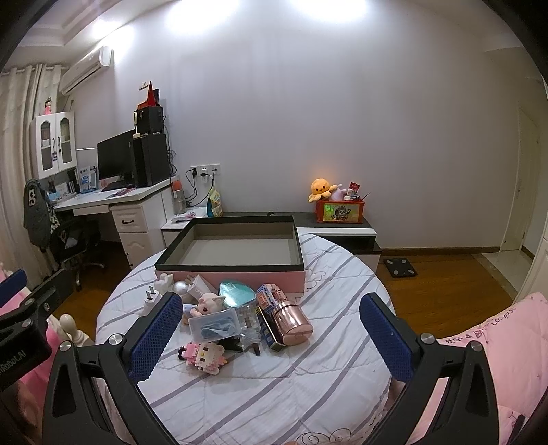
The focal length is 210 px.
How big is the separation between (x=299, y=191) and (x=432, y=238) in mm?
1409

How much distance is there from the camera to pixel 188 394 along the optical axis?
0.19 metres

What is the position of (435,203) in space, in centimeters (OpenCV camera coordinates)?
(150.4, -28.9, 146.7)

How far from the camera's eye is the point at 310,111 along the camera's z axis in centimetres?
130.4

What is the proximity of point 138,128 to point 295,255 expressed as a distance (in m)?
1.44

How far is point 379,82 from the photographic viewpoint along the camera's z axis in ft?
3.70

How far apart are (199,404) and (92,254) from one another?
6.913ft

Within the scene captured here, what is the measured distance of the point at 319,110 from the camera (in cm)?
129.4

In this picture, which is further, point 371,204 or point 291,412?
point 371,204

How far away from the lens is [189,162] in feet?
5.03

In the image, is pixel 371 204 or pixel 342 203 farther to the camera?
pixel 371 204

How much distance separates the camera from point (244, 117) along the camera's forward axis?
1361 millimetres

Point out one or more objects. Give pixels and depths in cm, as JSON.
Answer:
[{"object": "copper cylinder", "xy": [291, 321], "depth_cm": 26.4}, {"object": "pink box", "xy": [240, 277], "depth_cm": 35.8}, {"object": "round desk", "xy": [307, 394], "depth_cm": 19.5}]

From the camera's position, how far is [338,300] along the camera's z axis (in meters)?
0.34

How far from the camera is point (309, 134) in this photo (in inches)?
54.37

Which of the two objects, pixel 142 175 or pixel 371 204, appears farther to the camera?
pixel 371 204

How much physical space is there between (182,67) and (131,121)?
25.90 inches

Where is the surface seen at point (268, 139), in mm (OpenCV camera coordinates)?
(-15, -694, 1421)
